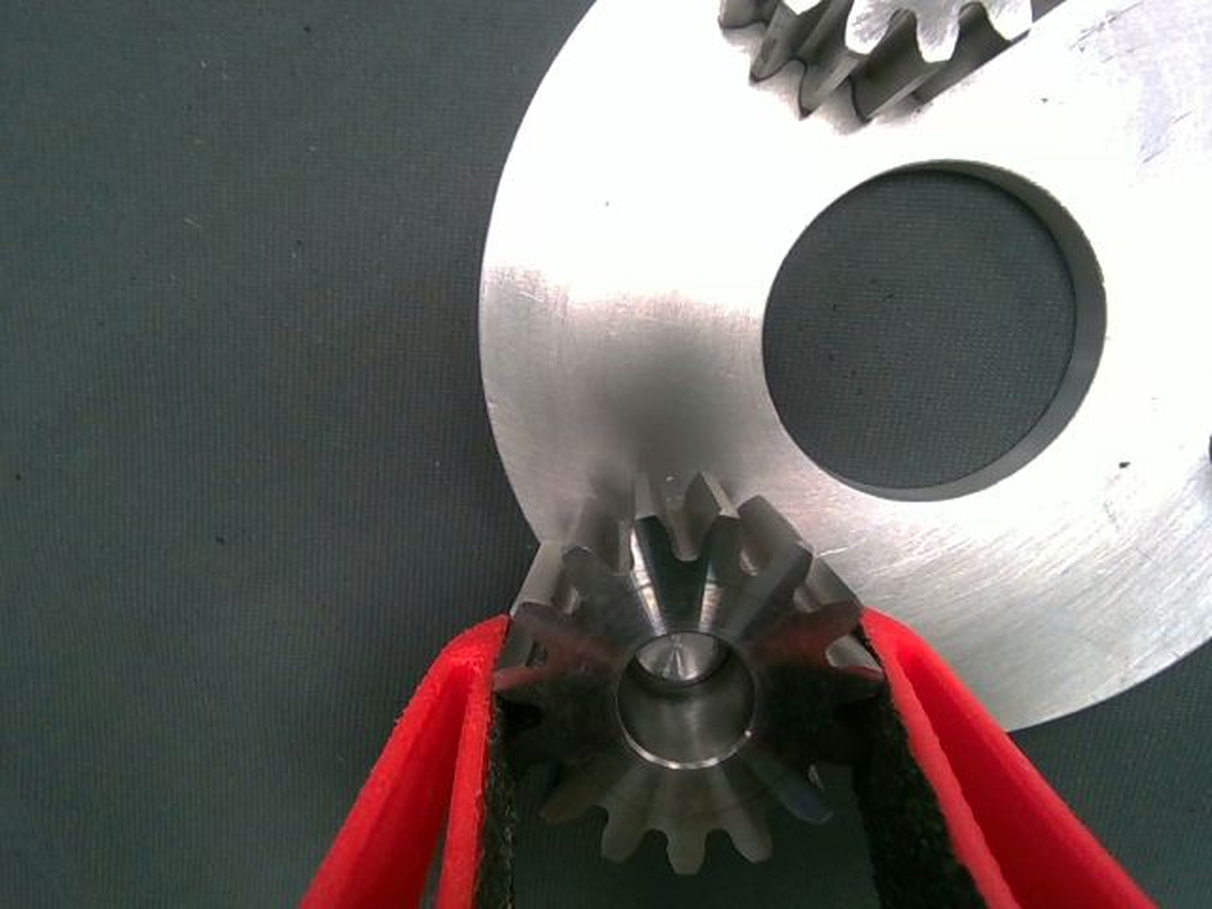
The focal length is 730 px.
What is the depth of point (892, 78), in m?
0.09
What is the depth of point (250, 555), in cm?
13.2
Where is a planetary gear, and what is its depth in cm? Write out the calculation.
Pixel: (684, 661)
Opposite edges: (606, 857), (762, 501)
Size in the image = sqrt((762 - 606)^2 + (857 - 501)^2) = 389 px
Real size: about 4.6 cm
Distance = focal length * real size / size in the image = 730 * 4.6 / 389 = 8.6 cm
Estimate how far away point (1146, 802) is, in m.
0.13
